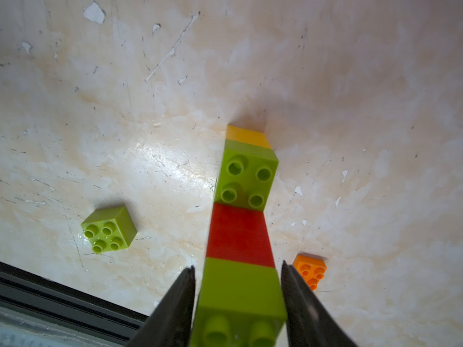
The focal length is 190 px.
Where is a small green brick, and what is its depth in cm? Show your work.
Location: (109, 229)
Edge pixels: (102, 209), (116, 250)
Apparent size = √((116 − 102)² + (250 − 209)²) = 43 px
Real size ≈ 3.7 cm
Distance from the camera = focal length × real size ÷ apparent size = 190 × 3.7 ÷ 43 = 16.3 cm
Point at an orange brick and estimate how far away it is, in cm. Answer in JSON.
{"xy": [310, 266], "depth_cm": 20.6}
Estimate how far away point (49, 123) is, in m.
0.156
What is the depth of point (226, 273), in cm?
8.0
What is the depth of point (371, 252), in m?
0.213
